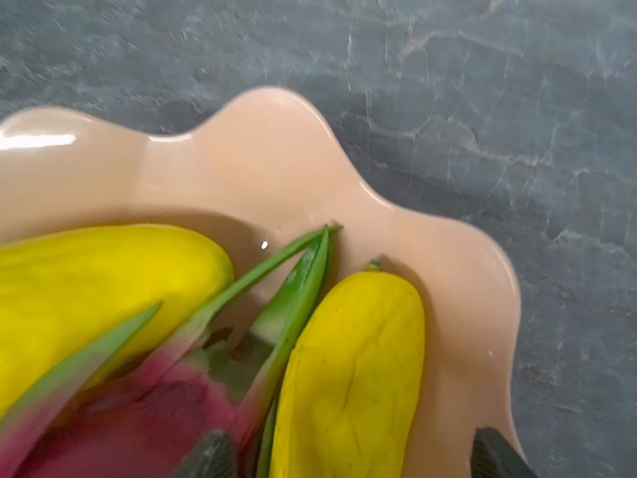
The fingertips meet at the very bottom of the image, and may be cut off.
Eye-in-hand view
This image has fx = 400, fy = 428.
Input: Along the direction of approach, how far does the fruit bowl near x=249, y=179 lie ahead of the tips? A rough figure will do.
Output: 10 cm
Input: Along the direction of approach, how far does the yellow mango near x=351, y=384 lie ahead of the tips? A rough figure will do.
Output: 3 cm
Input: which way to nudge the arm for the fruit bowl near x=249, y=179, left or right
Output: Left
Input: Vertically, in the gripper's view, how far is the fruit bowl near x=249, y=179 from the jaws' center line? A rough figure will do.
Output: Up: 3 cm
